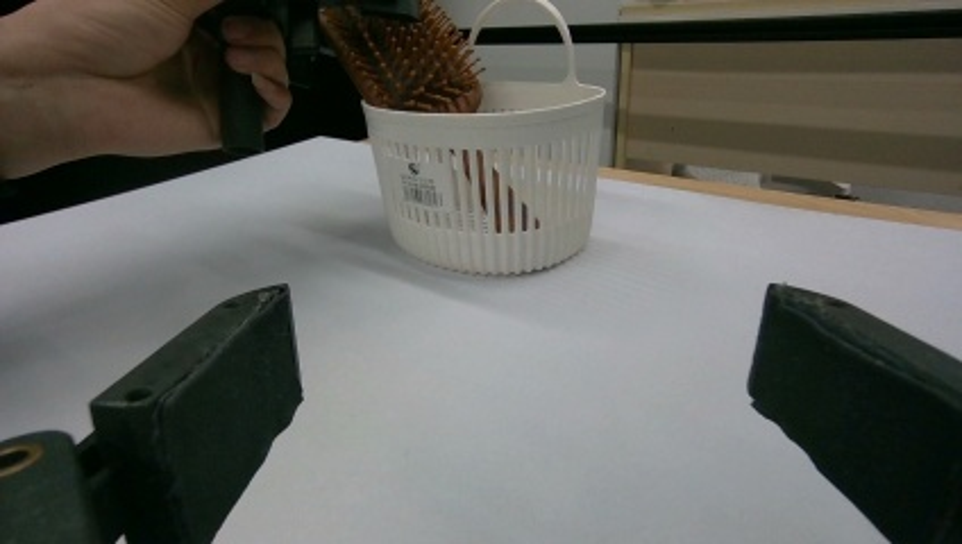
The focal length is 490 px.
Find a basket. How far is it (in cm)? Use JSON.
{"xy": [488, 187], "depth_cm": 28.0}
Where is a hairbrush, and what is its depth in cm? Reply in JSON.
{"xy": [398, 55], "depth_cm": 32.7}
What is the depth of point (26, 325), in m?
0.290
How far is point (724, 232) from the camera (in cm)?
35.1
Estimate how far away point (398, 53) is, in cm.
32.7
